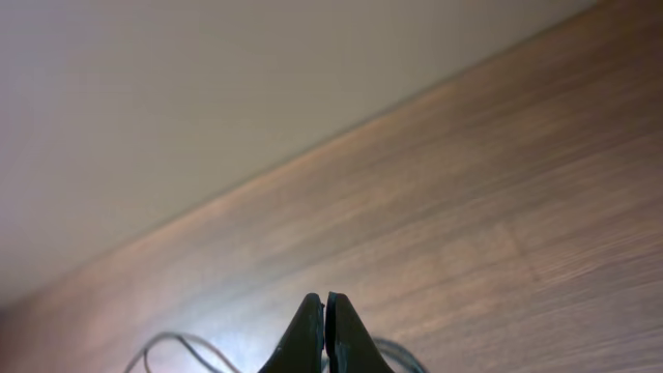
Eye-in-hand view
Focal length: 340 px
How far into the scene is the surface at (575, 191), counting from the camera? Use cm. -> 45.2 centimeters
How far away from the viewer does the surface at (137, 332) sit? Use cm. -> 62.1 centimeters
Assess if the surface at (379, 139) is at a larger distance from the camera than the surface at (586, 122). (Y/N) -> Y
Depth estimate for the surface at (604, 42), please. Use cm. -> 54.3 centimeters
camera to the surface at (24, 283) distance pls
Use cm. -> 77.1 centimeters
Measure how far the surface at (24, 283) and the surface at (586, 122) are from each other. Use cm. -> 116.6 centimeters
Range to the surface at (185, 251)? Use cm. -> 67.2 centimeters
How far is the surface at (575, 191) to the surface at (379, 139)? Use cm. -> 31.0 centimeters
